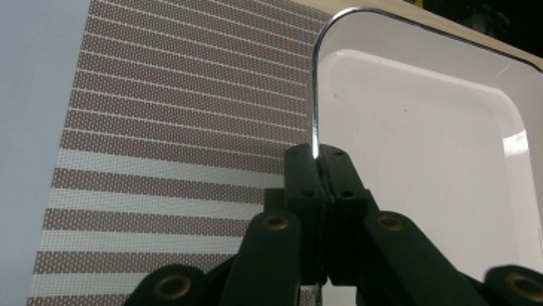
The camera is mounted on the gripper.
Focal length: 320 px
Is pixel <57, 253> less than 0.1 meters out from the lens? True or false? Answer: False
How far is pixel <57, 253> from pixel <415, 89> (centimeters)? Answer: Close to 22.3 centimeters.
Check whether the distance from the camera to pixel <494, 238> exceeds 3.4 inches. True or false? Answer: True
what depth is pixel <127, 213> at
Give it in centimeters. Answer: Maybe 19.4 centimeters.
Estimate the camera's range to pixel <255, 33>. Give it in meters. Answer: The camera is 0.253 meters from pixel <255, 33>.
